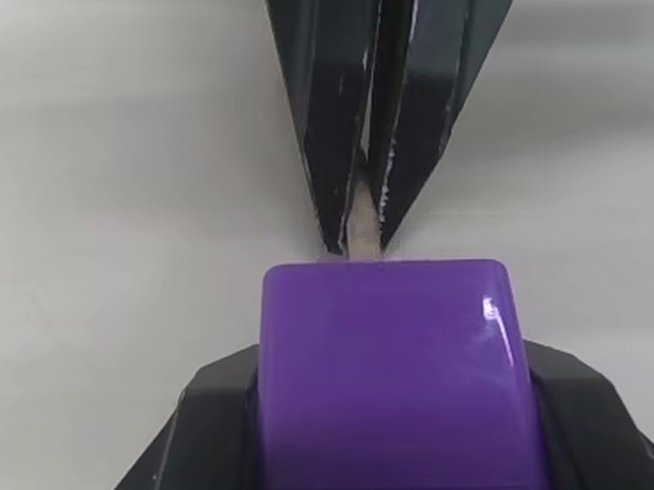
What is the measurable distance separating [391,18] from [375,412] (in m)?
0.057

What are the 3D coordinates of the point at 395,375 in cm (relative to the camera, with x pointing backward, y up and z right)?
(-7.3, -1.4, 0.7)

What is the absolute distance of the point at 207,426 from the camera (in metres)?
0.069

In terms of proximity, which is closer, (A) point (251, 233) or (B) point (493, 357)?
(B) point (493, 357)

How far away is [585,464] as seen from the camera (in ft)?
0.207

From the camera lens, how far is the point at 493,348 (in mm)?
74

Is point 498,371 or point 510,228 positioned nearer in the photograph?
point 498,371

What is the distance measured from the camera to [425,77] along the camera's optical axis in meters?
0.095

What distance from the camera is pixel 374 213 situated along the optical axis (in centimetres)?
10.7

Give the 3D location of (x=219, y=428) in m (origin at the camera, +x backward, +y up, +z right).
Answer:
(-0.069, -0.018, -0.011)

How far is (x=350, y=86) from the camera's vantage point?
9.3 centimetres

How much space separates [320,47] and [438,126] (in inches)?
0.81

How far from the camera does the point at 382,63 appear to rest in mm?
102

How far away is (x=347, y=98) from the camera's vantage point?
0.310ft

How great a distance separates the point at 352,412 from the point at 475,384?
0.043 ft

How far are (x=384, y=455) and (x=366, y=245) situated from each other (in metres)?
0.042

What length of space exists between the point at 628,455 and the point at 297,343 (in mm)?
35

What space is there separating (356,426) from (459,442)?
10mm

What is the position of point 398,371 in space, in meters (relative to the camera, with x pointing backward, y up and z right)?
(-0.073, -0.013, 0.008)

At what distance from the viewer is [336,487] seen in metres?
0.067

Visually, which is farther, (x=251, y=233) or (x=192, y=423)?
(x=251, y=233)
